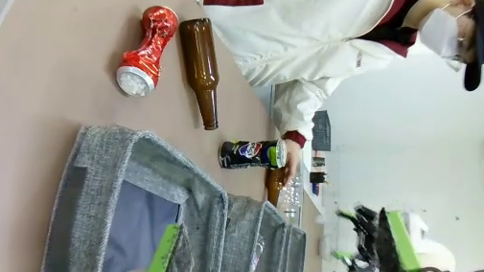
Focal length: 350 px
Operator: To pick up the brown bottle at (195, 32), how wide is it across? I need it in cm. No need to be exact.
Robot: 5
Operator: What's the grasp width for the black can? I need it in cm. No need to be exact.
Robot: 5
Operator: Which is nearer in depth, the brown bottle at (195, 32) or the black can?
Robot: brown bottle
